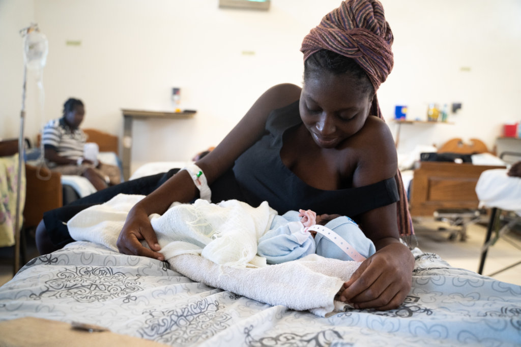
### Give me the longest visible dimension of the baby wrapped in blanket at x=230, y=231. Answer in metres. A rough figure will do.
0.56 m

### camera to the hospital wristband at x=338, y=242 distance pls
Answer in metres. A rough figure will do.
0.88 m

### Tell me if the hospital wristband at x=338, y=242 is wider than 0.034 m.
no

